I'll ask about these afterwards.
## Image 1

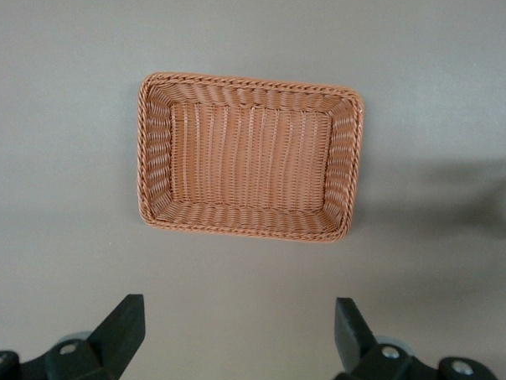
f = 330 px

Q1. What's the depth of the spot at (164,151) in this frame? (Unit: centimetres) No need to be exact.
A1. ~56 centimeters.

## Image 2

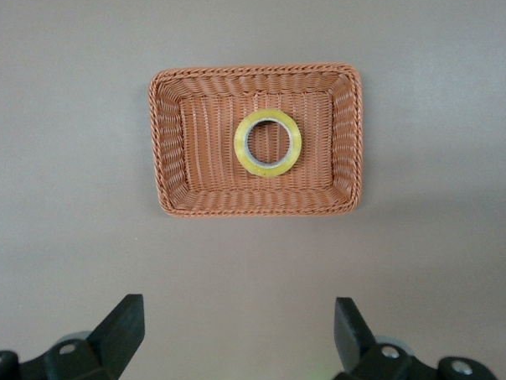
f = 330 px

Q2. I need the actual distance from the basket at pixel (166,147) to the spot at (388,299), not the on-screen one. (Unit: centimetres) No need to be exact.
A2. ~51 centimeters.

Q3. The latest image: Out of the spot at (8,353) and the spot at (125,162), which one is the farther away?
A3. The spot at (125,162).

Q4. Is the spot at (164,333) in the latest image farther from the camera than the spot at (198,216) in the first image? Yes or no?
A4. Yes.

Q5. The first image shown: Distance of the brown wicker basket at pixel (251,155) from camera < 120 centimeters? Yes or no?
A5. Yes.

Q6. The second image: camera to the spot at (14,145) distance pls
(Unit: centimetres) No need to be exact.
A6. ~63 centimeters.

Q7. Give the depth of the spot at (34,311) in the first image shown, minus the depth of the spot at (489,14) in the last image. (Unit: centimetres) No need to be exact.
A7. 9 centimeters.

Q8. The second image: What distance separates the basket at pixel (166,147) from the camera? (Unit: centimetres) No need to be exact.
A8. ~57 centimeters.

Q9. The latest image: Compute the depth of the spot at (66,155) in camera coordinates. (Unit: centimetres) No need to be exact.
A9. ~62 centimeters.

